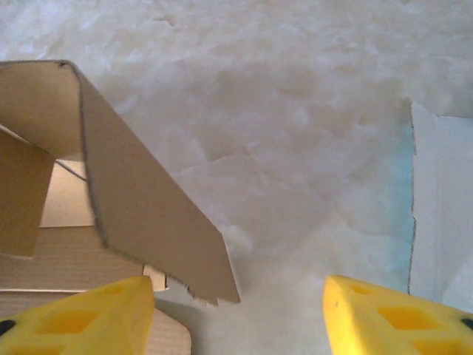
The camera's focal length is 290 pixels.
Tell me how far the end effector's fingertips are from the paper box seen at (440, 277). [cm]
14.0

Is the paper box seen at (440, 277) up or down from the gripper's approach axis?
down

